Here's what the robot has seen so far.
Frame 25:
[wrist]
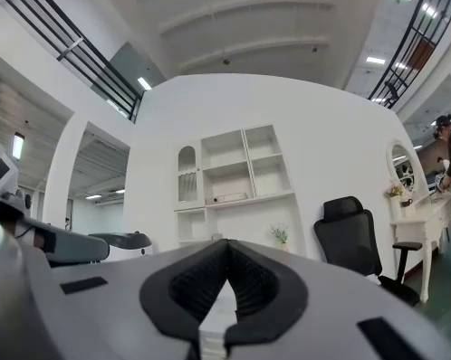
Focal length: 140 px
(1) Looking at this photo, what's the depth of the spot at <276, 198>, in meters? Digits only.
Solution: 1.159
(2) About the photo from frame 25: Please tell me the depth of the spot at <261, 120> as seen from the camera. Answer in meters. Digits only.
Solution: 1.479
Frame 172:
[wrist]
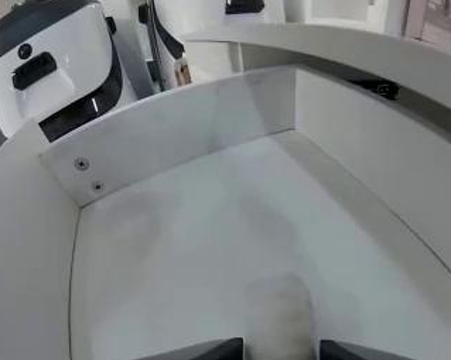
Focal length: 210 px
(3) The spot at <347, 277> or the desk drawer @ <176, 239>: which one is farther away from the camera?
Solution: desk drawer @ <176, 239>
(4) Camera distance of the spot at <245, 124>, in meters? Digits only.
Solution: 0.260
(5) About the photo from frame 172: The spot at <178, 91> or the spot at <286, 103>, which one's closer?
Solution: spot at <178, 91>
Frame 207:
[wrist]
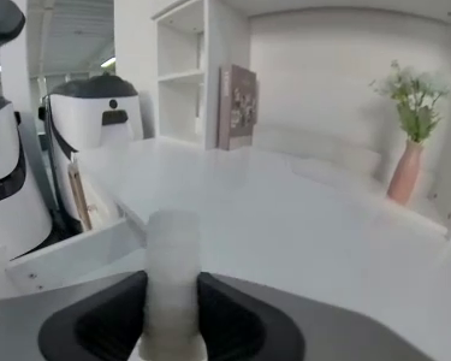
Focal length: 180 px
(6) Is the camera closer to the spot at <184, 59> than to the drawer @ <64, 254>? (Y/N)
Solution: N
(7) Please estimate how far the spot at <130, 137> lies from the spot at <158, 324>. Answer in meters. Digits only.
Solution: 1.117
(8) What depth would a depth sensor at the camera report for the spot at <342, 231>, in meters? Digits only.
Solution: 0.275
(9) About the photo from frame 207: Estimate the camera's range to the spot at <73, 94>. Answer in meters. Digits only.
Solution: 0.671
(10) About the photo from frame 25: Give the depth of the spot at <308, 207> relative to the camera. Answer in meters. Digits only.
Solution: 1.114
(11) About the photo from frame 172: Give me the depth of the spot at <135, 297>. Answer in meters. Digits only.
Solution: 0.144
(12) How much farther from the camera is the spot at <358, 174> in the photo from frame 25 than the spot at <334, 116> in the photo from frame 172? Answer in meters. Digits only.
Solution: 0.855
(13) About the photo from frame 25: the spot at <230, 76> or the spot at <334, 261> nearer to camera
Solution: spot at <334, 261>
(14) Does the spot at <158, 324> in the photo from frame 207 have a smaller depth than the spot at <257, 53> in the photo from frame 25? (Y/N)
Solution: Y
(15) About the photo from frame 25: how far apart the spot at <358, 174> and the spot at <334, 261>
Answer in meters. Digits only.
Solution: 0.893
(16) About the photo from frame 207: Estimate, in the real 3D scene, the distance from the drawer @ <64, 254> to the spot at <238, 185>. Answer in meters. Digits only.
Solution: 0.351
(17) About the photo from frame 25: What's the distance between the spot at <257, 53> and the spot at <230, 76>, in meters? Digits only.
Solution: 3.744
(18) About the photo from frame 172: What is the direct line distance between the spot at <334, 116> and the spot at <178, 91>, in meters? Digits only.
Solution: 0.156
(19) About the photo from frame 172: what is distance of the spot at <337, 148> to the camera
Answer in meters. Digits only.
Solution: 0.207
